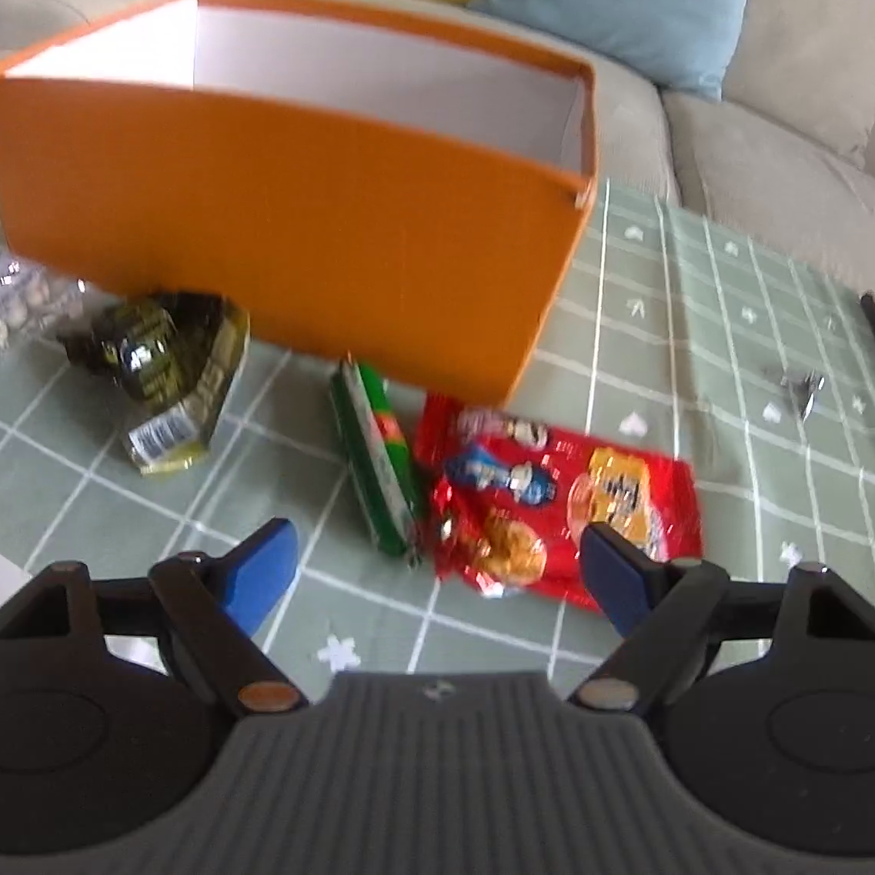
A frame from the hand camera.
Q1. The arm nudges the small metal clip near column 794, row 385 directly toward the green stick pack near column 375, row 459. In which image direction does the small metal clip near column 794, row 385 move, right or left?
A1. Left

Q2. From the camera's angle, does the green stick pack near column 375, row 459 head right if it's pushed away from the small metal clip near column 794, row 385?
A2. No

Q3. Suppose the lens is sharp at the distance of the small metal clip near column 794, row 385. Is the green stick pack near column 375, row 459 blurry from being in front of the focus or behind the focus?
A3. In front of the focus

